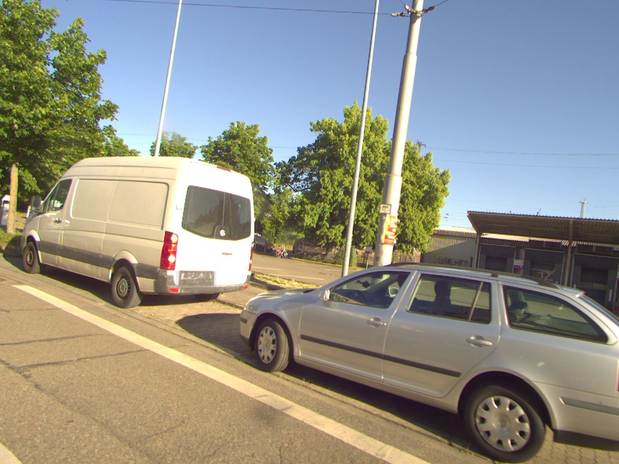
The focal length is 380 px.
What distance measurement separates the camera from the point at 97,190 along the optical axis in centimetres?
760

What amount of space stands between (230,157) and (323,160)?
8.81m

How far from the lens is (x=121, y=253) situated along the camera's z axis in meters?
6.82

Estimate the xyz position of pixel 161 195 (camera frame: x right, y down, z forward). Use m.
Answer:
(-2.42, -0.57, 6.49)

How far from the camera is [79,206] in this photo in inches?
310

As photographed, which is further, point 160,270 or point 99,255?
point 99,255

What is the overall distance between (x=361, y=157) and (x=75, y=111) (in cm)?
859

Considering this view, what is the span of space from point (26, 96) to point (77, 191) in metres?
5.61

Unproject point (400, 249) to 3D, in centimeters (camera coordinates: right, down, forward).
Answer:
(858, 160, 3547)

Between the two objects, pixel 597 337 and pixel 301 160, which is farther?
pixel 301 160

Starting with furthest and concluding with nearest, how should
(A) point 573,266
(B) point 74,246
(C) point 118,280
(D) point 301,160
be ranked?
(D) point 301,160 > (A) point 573,266 > (B) point 74,246 > (C) point 118,280

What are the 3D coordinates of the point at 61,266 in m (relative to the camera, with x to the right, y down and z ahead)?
(-5.00, 0.68, 8.08)

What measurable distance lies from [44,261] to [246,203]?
15.2 feet

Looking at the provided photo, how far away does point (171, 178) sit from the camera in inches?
254

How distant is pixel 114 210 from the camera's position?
7.15 meters

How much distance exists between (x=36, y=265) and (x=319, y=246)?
25396mm

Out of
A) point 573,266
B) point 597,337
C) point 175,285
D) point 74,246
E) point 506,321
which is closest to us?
point 597,337

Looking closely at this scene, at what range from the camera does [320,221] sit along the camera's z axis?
3446cm

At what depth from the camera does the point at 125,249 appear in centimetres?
679

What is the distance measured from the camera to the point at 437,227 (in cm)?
3339

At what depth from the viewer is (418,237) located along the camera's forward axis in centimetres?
3215

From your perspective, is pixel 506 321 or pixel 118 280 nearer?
pixel 506 321

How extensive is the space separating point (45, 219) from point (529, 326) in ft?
30.6
